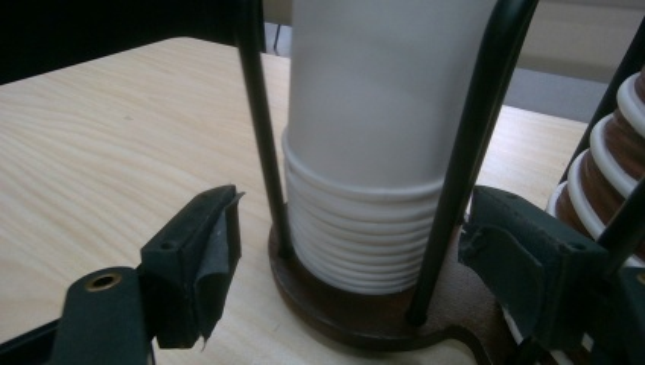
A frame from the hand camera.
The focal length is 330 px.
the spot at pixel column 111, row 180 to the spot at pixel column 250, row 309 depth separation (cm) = 7.8
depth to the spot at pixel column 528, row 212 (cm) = 7.7
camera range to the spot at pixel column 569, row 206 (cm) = 8.4
